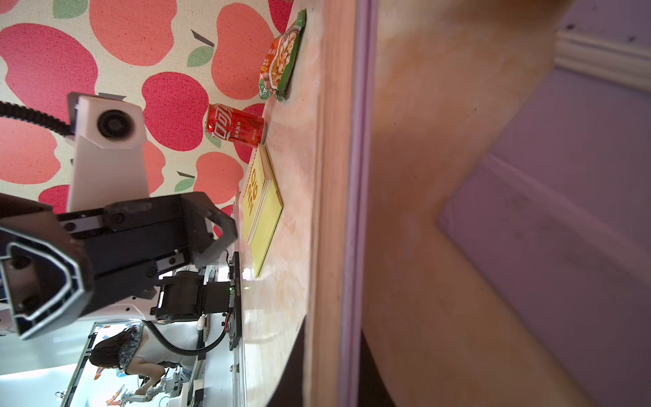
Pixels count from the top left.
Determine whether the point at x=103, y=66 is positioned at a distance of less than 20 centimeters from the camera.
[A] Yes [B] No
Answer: B
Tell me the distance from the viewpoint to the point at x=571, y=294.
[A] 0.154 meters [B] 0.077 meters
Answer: B
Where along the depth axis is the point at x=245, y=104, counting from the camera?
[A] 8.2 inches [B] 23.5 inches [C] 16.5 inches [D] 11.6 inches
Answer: B
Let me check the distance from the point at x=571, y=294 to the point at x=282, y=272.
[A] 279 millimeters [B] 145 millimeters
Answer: A
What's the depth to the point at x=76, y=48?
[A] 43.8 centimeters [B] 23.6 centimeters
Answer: A
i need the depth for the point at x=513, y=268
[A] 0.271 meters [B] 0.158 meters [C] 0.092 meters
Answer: C
